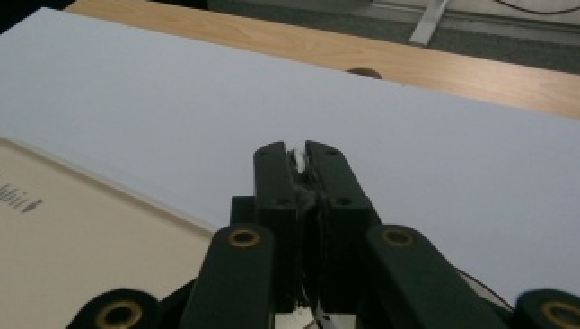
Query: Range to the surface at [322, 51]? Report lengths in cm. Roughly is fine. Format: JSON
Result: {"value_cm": 50}
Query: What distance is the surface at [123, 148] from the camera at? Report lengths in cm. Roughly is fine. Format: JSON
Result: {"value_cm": 39}
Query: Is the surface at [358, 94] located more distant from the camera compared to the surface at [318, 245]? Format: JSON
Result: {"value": true}
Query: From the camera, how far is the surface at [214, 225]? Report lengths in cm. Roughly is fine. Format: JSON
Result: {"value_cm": 32}
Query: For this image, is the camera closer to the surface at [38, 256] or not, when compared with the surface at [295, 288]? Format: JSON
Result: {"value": false}
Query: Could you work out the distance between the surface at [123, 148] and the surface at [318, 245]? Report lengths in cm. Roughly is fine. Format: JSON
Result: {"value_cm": 35}
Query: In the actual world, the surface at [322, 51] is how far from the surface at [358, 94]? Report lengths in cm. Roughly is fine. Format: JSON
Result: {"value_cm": 12}
